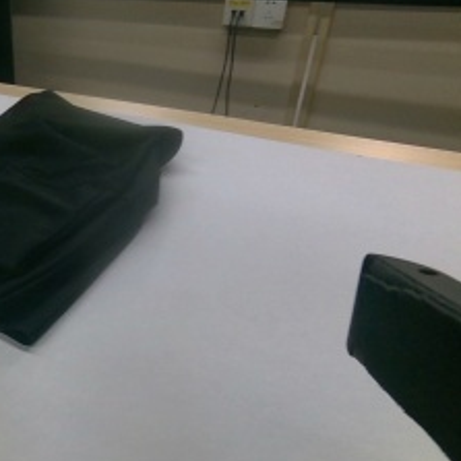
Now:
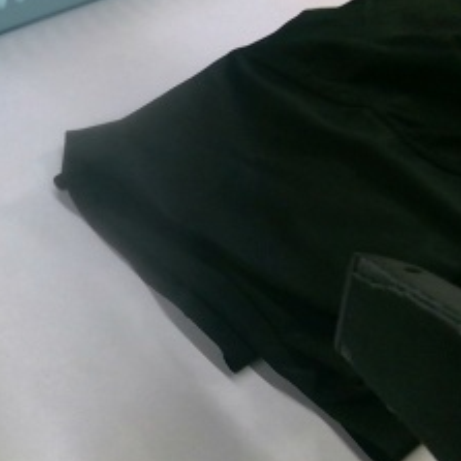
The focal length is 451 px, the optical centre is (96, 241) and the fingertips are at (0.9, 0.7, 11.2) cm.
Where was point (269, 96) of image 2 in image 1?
out of view
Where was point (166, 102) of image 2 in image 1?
out of view
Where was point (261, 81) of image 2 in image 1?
out of view
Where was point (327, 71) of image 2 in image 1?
out of view
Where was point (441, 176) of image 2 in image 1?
[49, 190]
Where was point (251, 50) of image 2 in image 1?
out of view
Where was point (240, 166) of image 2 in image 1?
out of view
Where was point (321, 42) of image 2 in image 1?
out of view
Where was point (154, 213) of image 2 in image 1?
out of view
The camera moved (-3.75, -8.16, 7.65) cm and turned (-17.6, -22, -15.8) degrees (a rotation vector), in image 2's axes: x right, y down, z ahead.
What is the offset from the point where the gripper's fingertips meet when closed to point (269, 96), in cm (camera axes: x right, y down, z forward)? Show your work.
Same point in image 1: out of view, so can't triangulate
Depth by eye ≈ 21.1 cm
Right of the camera = (x - centre x) * depth / focal length = (269 - 96) * 21.1 / 451 = 8.1 cm
Down from the camera = (y - centre y) * depth / focal length = (96 - 241) * 21.1 / 451 = -6.8 cm
Offset = (right, down, depth) - fingertips = (8.1, -6.8, 21.1) - (0.9, 0.7, 11.2) = (7.2, -7.5, 9.9) cm
Would closing now pinch that exact spot? no
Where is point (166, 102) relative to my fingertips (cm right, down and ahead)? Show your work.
Same point in image 1: out of view, so can't triangulate
Depth by eye ≈ 21.9 cm
Right of the camera = (x - centre x) * depth / focal length = (166 - 96) * 21.9 / 451 = 3.4 cm
Down from the camera = (y - centre y) * depth / focal length = (102 - 241) * 21.9 / 451 = -6.7 cm
Offset = (right, down, depth) - fingertips = (3.4, -6.7, 21.9) - (0.9, 0.7, 11.2) = (2.5, -7.4, 10.7) cm
Would closing now pinch that exact spot? no
